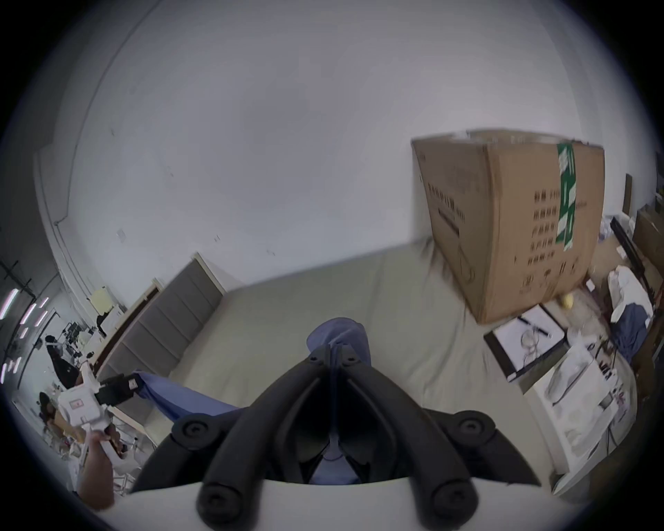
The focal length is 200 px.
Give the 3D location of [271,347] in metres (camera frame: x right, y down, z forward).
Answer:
(-0.247, 0.335, 0.737)

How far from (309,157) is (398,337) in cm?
85.0

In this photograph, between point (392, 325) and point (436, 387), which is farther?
point (392, 325)

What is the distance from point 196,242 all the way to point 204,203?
0.330 m

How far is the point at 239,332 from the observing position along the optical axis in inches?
35.30

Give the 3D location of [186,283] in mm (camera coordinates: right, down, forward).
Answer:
(-979, 118, 1097)

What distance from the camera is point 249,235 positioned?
112.3 cm

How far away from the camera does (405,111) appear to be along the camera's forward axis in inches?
25.98

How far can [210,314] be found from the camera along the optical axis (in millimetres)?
1206

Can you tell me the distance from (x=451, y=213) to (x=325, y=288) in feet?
2.114

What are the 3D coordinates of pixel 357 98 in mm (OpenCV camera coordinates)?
(112, -738, 659)

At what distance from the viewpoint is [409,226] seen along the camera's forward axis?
3.194 ft

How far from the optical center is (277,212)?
1022 millimetres

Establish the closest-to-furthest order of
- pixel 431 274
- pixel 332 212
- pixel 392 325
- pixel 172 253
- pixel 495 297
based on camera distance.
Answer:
pixel 495 297 → pixel 392 325 → pixel 431 274 → pixel 332 212 → pixel 172 253

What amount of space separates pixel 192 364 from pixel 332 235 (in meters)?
1.059

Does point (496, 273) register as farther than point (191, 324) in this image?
No

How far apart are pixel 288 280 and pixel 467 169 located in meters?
1.037

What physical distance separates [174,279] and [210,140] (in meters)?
0.877

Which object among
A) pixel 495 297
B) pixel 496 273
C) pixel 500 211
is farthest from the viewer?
pixel 495 297

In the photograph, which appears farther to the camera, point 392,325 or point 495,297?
point 392,325

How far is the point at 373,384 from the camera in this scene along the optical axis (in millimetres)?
69

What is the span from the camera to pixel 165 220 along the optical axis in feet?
3.671

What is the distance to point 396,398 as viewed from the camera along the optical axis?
59 mm
